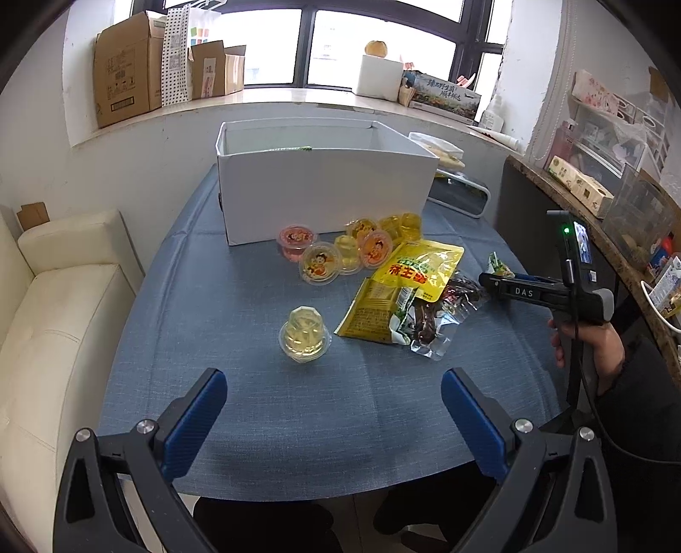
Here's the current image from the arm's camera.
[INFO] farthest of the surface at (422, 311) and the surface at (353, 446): The surface at (422, 311)
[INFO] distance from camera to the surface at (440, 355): 241 mm
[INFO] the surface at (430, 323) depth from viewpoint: 243 mm
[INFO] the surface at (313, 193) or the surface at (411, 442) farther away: The surface at (313, 193)
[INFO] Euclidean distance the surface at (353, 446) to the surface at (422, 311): 142 mm
